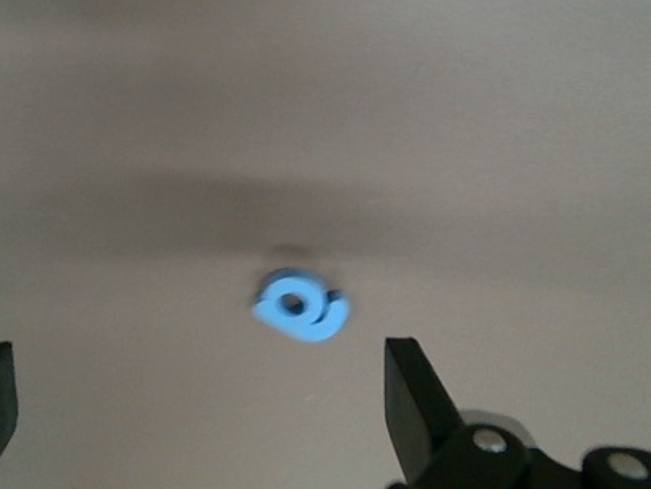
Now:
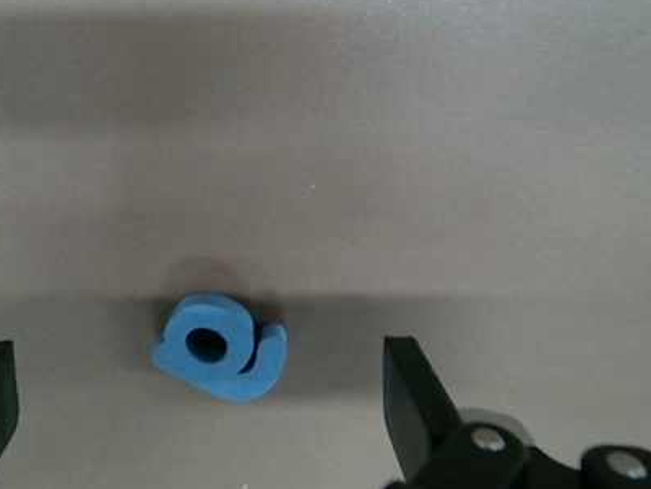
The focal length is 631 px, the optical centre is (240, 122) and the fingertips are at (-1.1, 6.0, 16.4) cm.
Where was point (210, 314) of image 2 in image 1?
[294, 284]
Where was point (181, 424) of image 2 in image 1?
[270, 351]
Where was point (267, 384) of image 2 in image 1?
[334, 329]
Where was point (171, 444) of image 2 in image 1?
[260, 367]
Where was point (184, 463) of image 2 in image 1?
[268, 379]
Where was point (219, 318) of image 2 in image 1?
[300, 287]
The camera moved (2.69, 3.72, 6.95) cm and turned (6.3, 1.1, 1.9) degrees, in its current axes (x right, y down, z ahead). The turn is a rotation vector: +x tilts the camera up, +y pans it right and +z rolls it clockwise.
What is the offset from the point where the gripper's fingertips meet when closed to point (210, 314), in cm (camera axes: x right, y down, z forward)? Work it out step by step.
In image 1: (294, 284)
Lens distortion: small
Corrected for the turn = (294, 284) rotated by (-6.3, -1.1, -1.9) degrees = (290, 358)
Parallax in x = 290 - 210 = 80 px
Pixels from centre = 290 - 240 = 50 px
Depth = (focal length * move right - pixels from centre * move ahead) / parallax = (631 * 2.69 - 50 * 6.95) / 80 = (1697.39 - 347.5) / 80 = 1349.89 / 80 = 16.9 cm
Right of the camera = (x - centre x) * depth / focal length = (210 - 240) * 16.9 / 631 = -0.8 cm
Down from the camera = (y - centre y) * depth / focal length = (314 - 122) * 16.9 / 631 = 5.1 cm
Offset = (right, down, depth) - fingertips = (-0.8, 5.1, 16.9) - (-1.1, 6.0, 16.4) = (0.3, -0.9, 0.5) cm
Would the fingertips close on that exact spot? maybe
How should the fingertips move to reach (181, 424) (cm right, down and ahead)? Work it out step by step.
In image 1: (270, 351)
Lens distortion: small
Corrected for the turn = (270, 351) rotated by (-6.3, -1.1, -1.9) degrees = (268, 432)
Parallax in x = 268 - 181 = 87 px
Pixels from centre = 268 - 240 = 28 px
Depth = (focal length * move right - pixels from centre * move ahead) / parallax = (631 * 2.69 - 28 * 6.95) / 87 = (1697.39 - 194.6) / 87 = 1502.79 / 87 = 17.3 cm
Right of the camera = (x - centre x) * depth / focal length = (181 - 240) * 17.3 / 631 = -1.6 cm
Down from the camera = (y - centre y) * depth / focal length = (424 - 122) * 17.3 / 631 = 8.3 cm
Offset = (right, down, depth) - fingertips = (-1.6, 8.3, 17.3) - (-1.1, 6.0, 16.4) = (-0.5, 2.3, 0.9) cm
Would the fingertips close on that exact spot? no
